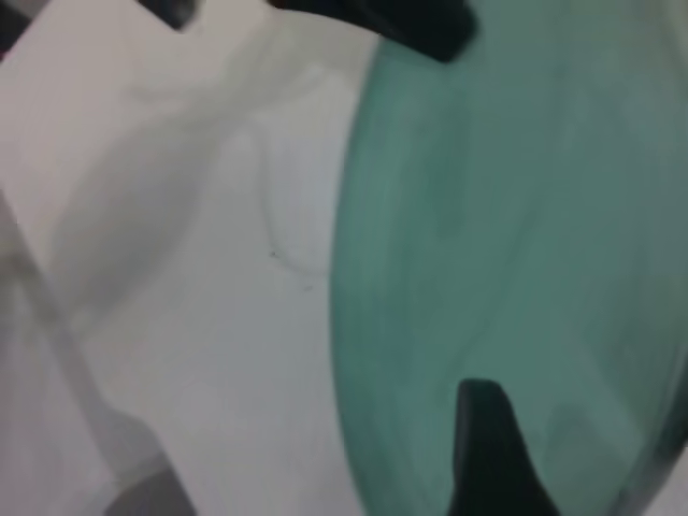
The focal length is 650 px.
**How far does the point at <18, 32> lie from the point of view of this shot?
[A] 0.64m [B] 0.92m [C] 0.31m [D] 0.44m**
A

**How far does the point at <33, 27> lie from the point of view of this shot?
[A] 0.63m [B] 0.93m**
A

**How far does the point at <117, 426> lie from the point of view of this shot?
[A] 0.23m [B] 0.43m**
B

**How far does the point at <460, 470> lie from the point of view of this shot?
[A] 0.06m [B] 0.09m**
B

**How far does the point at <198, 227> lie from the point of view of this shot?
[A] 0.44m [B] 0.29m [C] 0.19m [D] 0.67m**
A

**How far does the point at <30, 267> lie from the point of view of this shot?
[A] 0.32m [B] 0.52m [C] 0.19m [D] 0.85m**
B

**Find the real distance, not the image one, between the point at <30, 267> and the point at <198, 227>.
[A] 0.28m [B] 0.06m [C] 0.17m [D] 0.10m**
C

